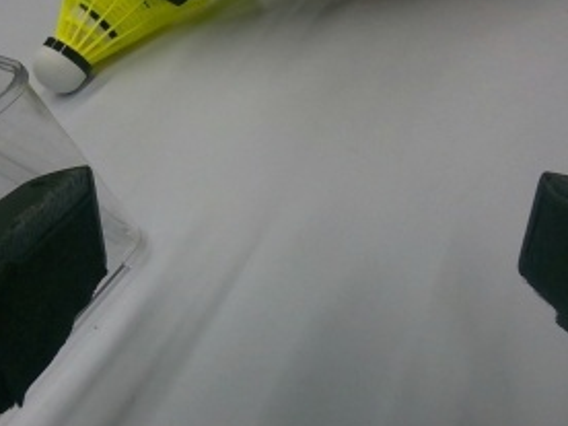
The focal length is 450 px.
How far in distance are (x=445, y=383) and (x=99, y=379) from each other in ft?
0.346

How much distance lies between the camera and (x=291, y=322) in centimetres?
14.2

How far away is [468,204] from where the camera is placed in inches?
6.05

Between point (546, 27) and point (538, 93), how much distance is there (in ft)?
0.149

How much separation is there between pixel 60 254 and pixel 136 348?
8.2 cm

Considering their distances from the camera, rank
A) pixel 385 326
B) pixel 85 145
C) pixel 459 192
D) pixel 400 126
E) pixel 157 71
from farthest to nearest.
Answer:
pixel 157 71 → pixel 85 145 → pixel 400 126 → pixel 459 192 → pixel 385 326

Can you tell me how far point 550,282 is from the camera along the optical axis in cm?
8.2

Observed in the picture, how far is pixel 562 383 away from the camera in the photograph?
0.380 feet

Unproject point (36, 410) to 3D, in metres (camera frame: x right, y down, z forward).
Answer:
(-0.079, 0.063, 0.142)

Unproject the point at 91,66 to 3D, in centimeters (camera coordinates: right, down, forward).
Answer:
(-11.3, -8.5, 25.8)

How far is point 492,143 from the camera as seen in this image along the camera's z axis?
0.167m

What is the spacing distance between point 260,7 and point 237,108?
9.2 centimetres

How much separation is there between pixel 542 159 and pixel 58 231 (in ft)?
0.513

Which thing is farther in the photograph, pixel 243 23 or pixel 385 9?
pixel 243 23

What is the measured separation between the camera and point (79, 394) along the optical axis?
0.466ft

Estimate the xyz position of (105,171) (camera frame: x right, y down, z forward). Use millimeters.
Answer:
(-82, -19, 204)

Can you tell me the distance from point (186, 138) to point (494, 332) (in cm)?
14.8

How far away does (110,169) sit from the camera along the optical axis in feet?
0.673

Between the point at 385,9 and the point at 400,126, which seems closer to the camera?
the point at 400,126

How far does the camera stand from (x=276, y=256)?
158mm

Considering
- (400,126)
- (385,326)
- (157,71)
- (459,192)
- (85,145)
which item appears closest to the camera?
(385,326)

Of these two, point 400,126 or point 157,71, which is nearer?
point 400,126

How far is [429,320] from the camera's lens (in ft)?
0.436
